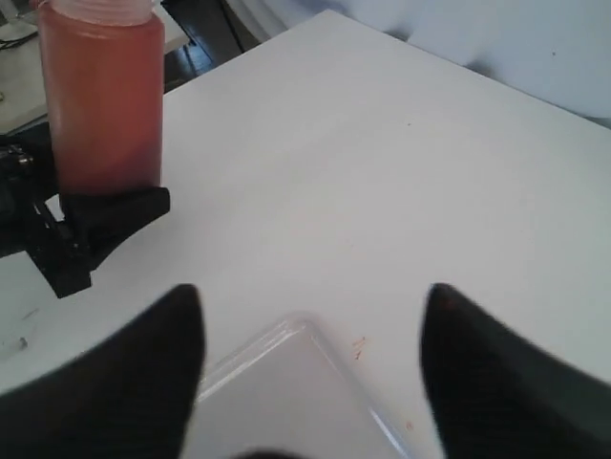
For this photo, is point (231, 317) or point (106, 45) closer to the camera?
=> Point (106, 45)
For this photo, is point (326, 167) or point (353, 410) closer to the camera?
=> Point (353, 410)
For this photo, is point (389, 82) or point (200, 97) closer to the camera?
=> Point (389, 82)
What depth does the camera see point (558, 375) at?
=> ~0.074 meters
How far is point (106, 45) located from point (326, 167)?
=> ~0.389 meters
